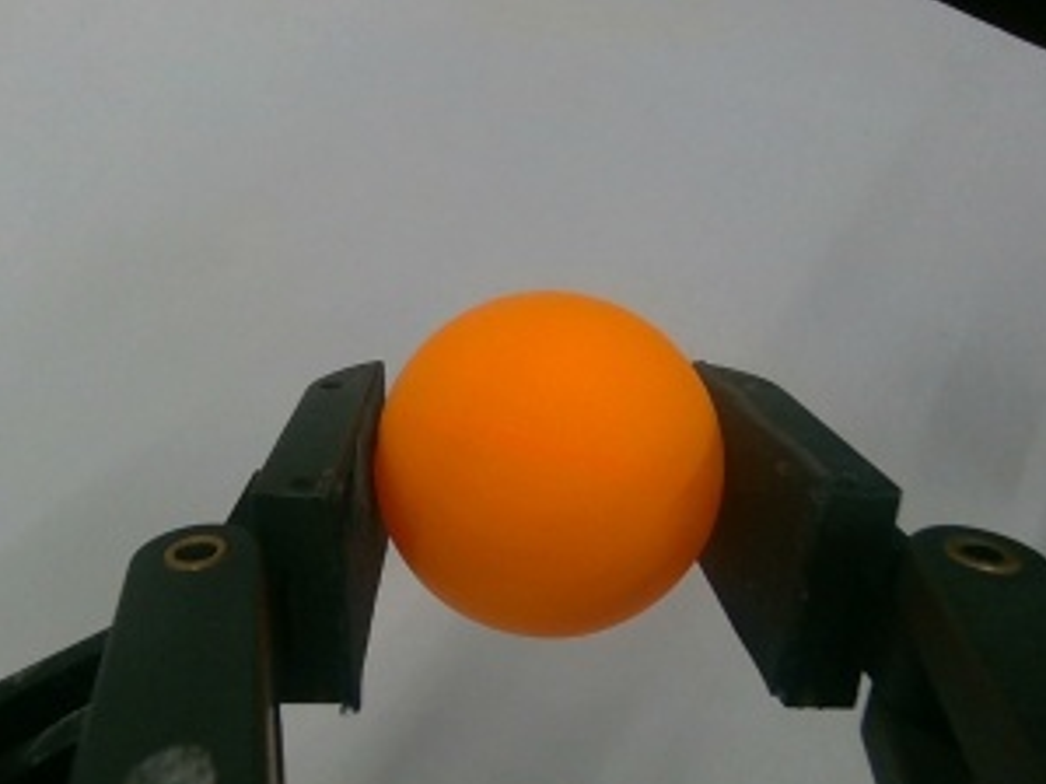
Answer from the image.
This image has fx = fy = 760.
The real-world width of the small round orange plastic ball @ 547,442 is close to 4.1 cm.
